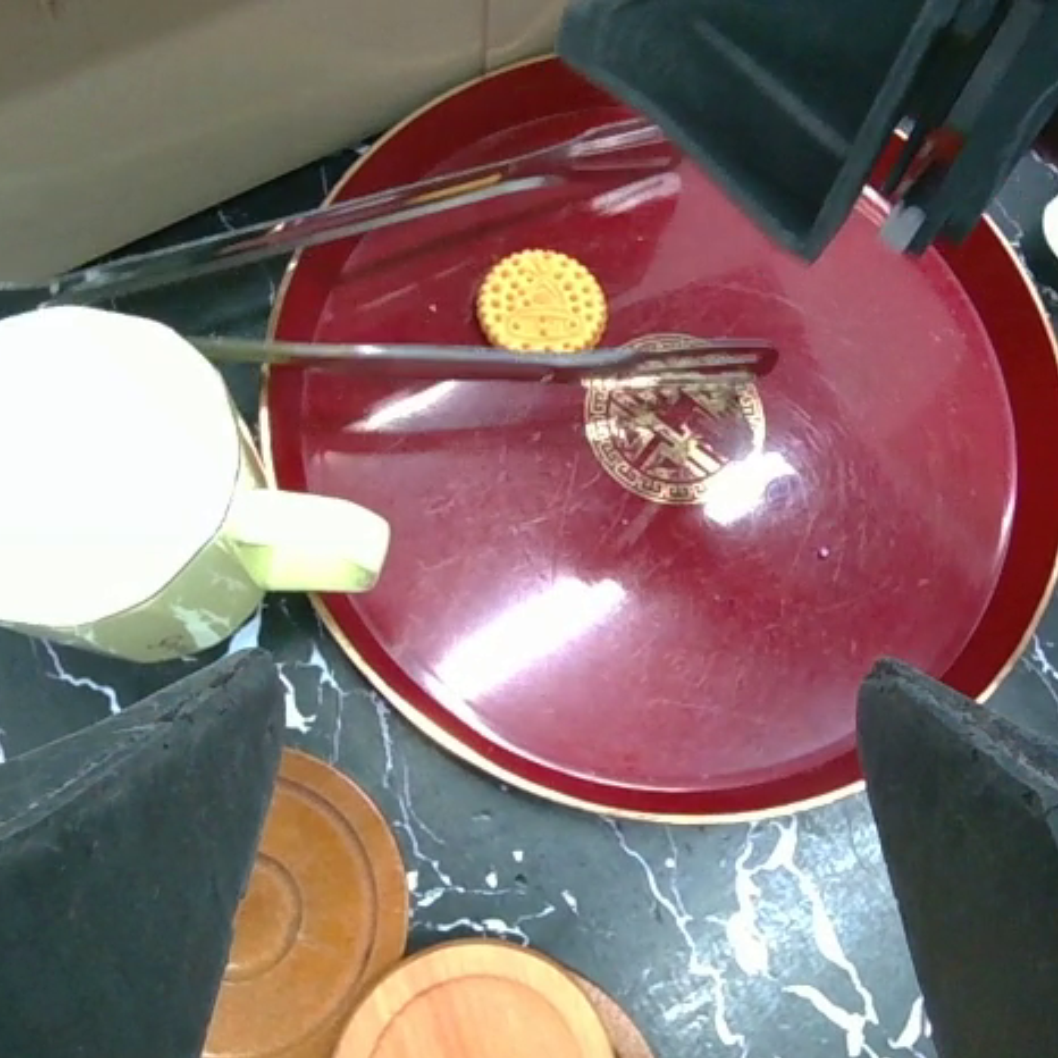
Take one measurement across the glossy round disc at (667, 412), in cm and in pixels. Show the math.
Real size ≈ 25.0 cm
Edge pixels: (627, 186), (739, 814)
Size in pixels = √((739 - 627)² + (814 - 186)²) = 638 px
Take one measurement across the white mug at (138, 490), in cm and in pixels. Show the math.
Real size ≈ 7.4 cm
Edge pixels: (14, 627), (226, 394)
Size in pixels = √((226 - 14)² + (627 - 394)²) = 315 px
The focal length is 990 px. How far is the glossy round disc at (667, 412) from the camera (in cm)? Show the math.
Depth = focal length · real size / size in pixels = 990 · 25.0 / 638 = 38.8 cm
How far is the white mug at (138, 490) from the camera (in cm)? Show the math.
Depth = focal length · real size / size in pixels = 990 · 7.4 / 315 = 23.3 cm
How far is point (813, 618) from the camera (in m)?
0.367
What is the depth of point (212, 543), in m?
0.240
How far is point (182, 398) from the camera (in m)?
0.246
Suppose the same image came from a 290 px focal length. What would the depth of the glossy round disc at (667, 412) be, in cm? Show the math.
Depth = focal length · real size / size in pixels = 290 · 25.0 / 638 = 11.4 cm
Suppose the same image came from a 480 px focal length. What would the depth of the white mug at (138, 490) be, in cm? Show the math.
Depth = focal length · real size / size in pixels = 480 · 7.4 / 315 = 11.3 cm
